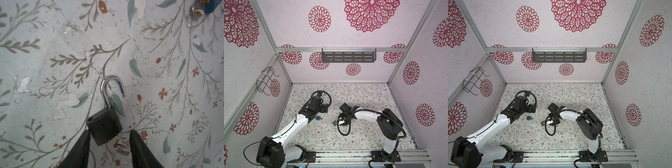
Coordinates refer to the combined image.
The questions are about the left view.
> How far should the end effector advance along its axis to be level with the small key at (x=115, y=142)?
1.0 cm
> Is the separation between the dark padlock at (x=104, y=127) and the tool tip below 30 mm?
yes
